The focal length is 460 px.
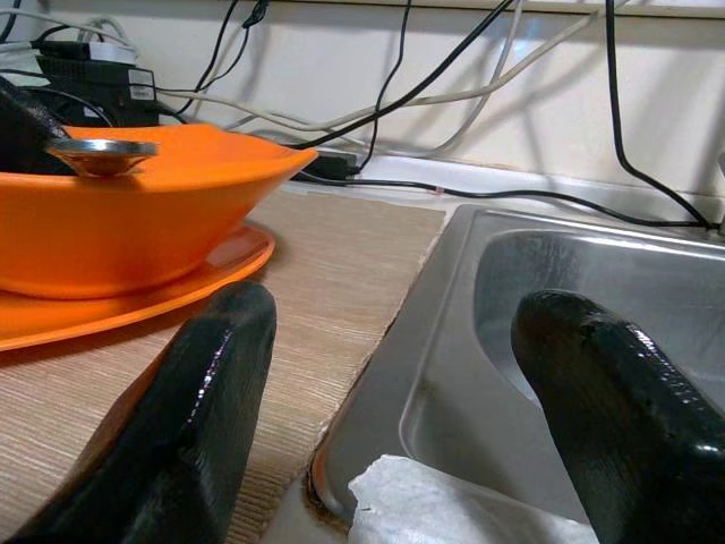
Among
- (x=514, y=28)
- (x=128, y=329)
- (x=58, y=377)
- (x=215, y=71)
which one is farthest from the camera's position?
(x=215, y=71)

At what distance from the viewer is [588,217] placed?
501 millimetres

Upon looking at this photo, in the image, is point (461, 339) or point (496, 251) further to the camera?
point (496, 251)

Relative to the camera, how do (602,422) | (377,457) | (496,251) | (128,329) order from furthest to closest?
(496,251)
(128,329)
(377,457)
(602,422)

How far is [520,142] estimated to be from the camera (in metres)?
0.522

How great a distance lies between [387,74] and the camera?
0.530 m

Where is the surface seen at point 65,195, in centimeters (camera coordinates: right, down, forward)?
(-7.9, -1.9, 12.1)

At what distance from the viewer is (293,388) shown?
14.8 cm

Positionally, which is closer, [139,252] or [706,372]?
[139,252]

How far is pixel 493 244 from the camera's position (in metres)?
0.388

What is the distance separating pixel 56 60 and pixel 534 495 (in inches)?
25.05

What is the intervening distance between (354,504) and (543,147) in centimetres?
49.9

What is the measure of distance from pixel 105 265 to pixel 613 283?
43.0cm

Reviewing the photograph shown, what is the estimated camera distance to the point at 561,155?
0.514 meters

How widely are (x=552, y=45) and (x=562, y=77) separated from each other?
0.253 feet

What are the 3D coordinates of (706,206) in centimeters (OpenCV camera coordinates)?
(36.1, -6.4, 48.0)

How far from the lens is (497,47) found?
49.2 cm

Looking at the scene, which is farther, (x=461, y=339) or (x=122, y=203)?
(x=461, y=339)

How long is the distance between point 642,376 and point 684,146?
0.527 meters

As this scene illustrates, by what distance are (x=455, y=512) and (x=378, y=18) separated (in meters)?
0.532

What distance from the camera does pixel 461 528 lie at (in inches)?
3.95

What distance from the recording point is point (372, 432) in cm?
12.8

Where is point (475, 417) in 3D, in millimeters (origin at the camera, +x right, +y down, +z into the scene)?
(35, 47, 142)
